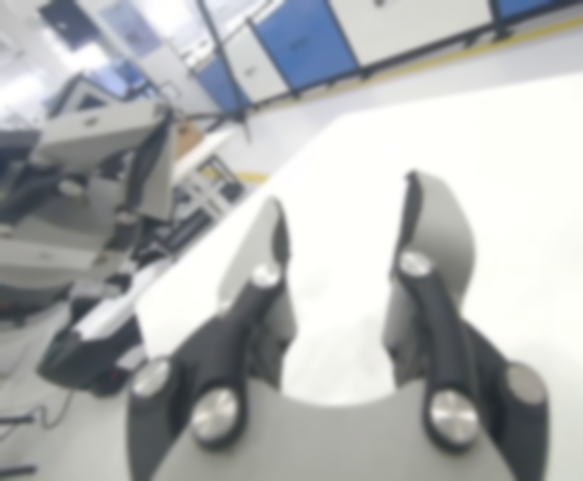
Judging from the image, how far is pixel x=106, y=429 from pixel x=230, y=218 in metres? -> 1.470 metres
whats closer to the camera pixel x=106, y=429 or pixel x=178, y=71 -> Pixel x=106, y=429
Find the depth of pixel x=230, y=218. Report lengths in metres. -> 0.627 metres
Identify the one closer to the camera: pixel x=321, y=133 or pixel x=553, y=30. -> Pixel x=321, y=133
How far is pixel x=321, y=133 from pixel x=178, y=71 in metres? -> 4.255 metres
